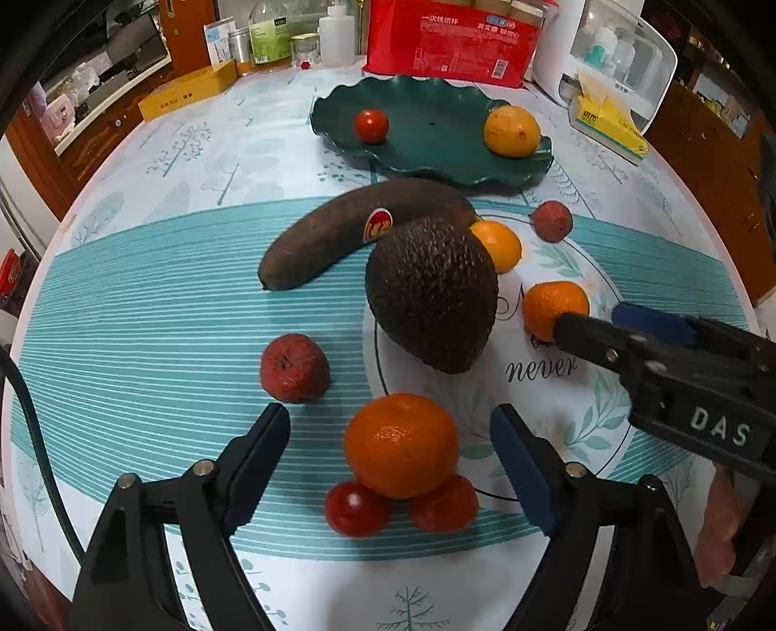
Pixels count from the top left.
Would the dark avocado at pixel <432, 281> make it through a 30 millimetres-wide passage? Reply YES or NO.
NO
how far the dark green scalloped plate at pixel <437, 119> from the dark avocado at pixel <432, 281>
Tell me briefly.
roughly 259 millimetres
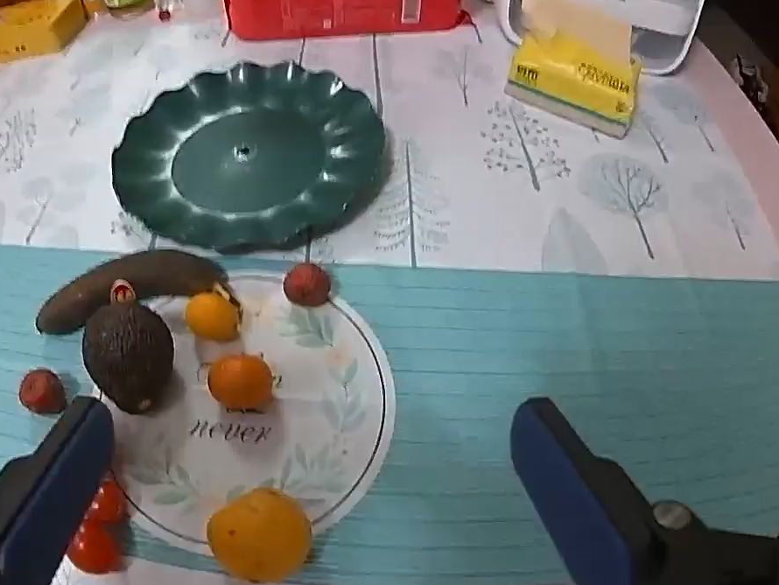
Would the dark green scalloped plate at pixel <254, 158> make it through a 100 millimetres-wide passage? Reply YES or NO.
NO
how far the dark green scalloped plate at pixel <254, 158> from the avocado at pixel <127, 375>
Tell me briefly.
roughly 252 millimetres
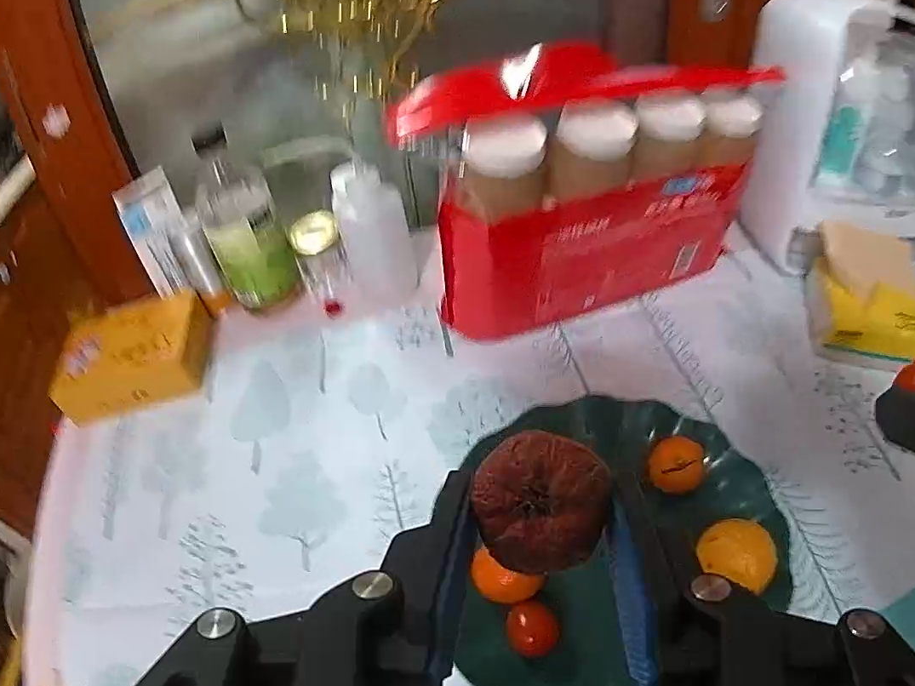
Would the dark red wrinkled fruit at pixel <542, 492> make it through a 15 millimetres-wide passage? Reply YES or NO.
NO
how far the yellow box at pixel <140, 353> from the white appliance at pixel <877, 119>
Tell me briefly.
roughly 793 millimetres
